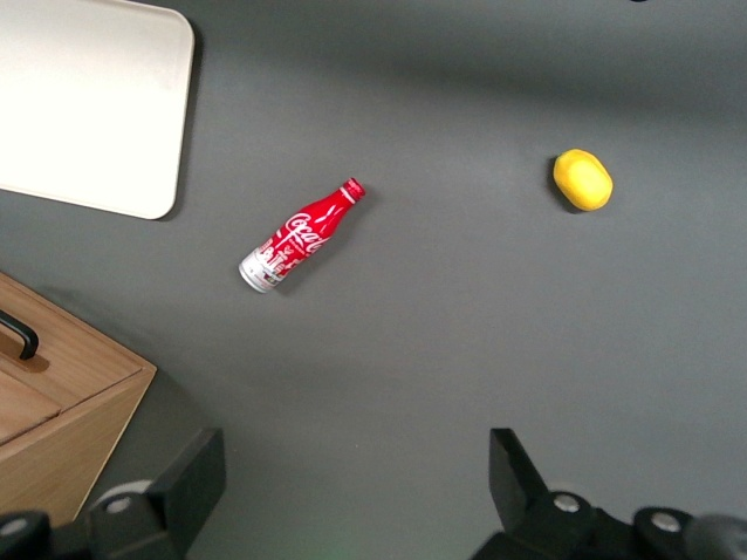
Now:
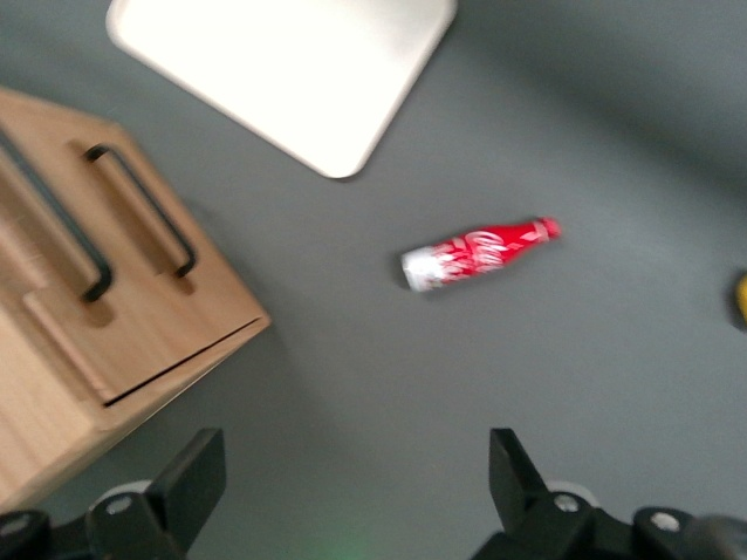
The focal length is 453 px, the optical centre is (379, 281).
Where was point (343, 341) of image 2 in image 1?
[228, 361]
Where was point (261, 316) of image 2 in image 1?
[143, 367]
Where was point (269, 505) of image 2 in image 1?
[228, 540]
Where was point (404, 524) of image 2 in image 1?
[355, 511]
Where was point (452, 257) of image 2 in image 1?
[276, 248]
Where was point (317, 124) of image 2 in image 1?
[124, 176]
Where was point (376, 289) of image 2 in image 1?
[236, 303]
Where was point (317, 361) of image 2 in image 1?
[213, 389]
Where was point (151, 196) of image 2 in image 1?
out of view
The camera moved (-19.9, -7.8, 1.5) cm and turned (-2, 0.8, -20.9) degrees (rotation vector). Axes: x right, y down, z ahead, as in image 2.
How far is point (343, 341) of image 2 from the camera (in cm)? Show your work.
Match in image 1: (228, 361)
Lens distortion: small
Corrected for the turn = (228, 361) rotated by (2, -0.8, 20.9) degrees = (206, 285)
Shift in x = 206 - 343 = -137 px
Pixels from centre = 206 - 379 = -173 px
Depth = (focal length · move right - pixels from centre · move ahead) / shift = (453 · (-19.9) - (-173) · 1.5) / (-137) = (-9014.7 - (-259.5)) / (-137) = -8755.2 / (-137) = 63.9 cm
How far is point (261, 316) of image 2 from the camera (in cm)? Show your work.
Match in image 1: (143, 367)
Lens distortion: small
Corrected for the turn = (143, 367) rotated by (2, -0.8, 20.9) degrees = (123, 260)
Shift in x = 123 - 261 = -138 px
Pixels from centre = 123 - 379 = -256 px
Depth = (focal length · move right - pixels from centre · move ahead) / shift = (453 · (-19.9) - (-256) · 1.5) / (-138) = (-9014.7 - (-384)) / (-138) = -8630.7 / (-138) = 62.5 cm
